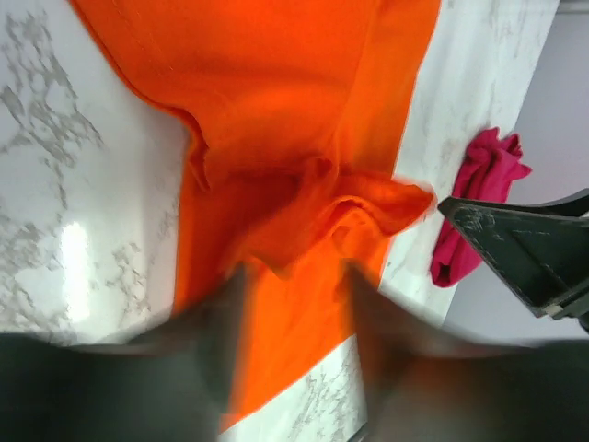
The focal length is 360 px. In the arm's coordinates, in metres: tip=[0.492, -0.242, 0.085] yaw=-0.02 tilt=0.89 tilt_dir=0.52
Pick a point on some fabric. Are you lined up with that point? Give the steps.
Fabric: at (491, 166)
Where the gripper would land if lowered vertically: (209, 221)
Offset right in the picture ~ 0.408 m
Offset up in the picture ~ -0.063 m, ignoring height (the point only appears above the landing spot because of the viewpoint)
Picture right, in the arm's axes = (cos(yaw), sin(yaw)) = (cos(-0.02), sin(-0.02)) = (1.000, -0.020)
Picture up, in the arm's axes = (-sin(yaw), cos(yaw)) = (0.020, 1.000)
Move = offset right * picture right + offset up * picture up = 0.408 * (1.000, -0.020) + (-0.063) * (0.020, 1.000) = (0.407, -0.071) m
Goal = tip + move = (0.492, -0.242) + (0.407, -0.071) = (0.899, -0.313) m
Distance to move = sqrt(0.407**2 + (-0.071)**2) = 0.413 m
Lined up (within 0.02 m)? 0.413 >= 0.02, so no
